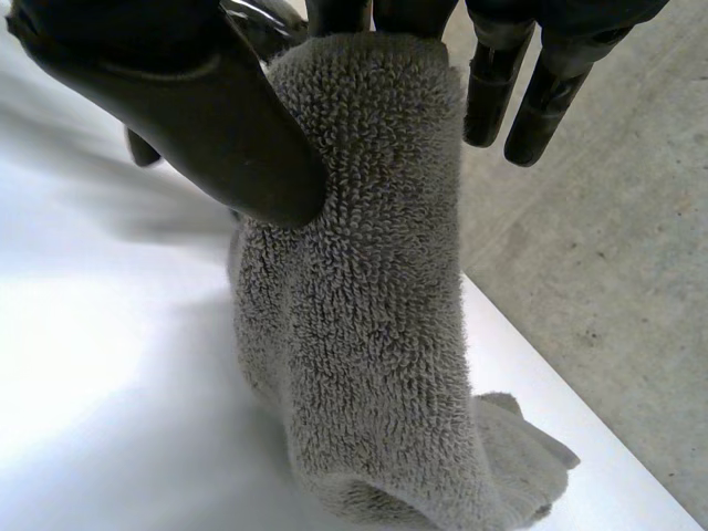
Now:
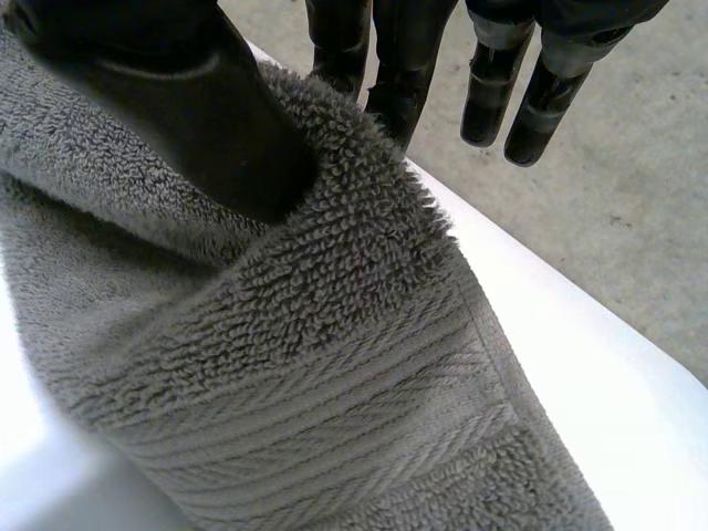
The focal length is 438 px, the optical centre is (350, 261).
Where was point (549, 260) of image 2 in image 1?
[653, 470]
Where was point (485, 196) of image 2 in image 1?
[585, 378]
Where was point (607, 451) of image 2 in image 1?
out of view
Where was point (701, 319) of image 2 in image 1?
out of view
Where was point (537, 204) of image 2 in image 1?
[645, 403]
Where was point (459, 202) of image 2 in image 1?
[555, 380]
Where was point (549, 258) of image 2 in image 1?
[654, 468]
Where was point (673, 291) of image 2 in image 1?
out of view
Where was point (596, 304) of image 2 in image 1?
out of view
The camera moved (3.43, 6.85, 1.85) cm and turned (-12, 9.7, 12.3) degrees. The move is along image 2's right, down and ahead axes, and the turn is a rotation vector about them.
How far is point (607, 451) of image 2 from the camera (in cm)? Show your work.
Same point in image 1: out of view, so can't triangulate
Depth ~ 31.5 cm
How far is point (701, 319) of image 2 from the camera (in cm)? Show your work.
Same point in image 1: out of view, so can't triangulate
Depth ~ 59.2 cm
